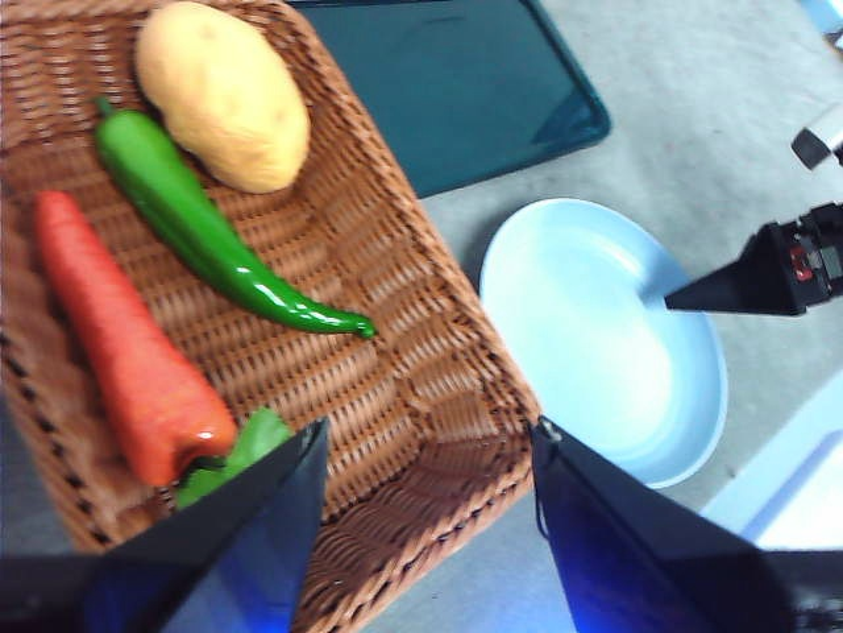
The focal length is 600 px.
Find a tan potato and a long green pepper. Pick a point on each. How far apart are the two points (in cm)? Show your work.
Tan potato: at (224, 94), depth ~ 27.5 cm
Long green pepper: at (211, 239), depth ~ 28.1 cm
Difference in the image plane ~ 6.6 cm
Depth difference = 28.1 - 27.5 = 0.6 cm
Total distance = sqrt(difference in the image plane**2 + depth difference**2) = sqrt(6.6**2 + 0.6**2) = 6.6 cm
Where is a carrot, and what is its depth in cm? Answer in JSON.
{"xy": [119, 350], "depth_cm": 24.2}
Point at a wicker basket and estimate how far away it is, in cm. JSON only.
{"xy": [407, 397], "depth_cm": 32.9}
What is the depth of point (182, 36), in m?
0.269
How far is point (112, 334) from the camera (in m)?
0.245
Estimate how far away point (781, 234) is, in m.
0.373
